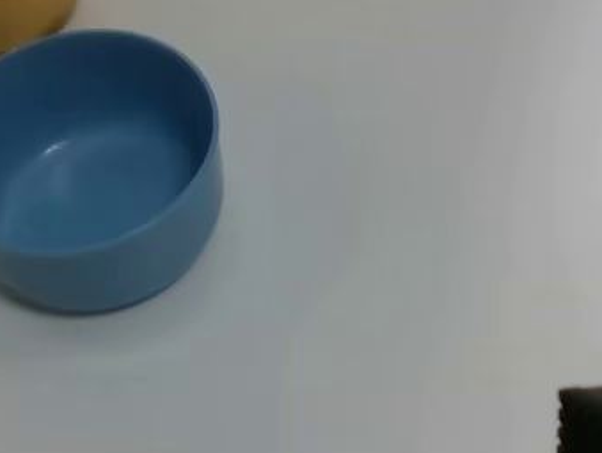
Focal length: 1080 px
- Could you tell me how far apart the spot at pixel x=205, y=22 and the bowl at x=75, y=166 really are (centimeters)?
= 11.8
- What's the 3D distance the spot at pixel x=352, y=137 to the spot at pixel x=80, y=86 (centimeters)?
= 12.5
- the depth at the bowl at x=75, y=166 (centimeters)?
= 48.0
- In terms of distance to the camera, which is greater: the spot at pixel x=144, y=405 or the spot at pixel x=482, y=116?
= spot at pixel x=482, y=116
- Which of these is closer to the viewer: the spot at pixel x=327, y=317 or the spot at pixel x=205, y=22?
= spot at pixel x=327, y=317
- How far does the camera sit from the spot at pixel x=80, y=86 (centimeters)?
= 48.1
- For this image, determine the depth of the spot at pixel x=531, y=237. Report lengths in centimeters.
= 46.1
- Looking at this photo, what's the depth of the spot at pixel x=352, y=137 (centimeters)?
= 50.0
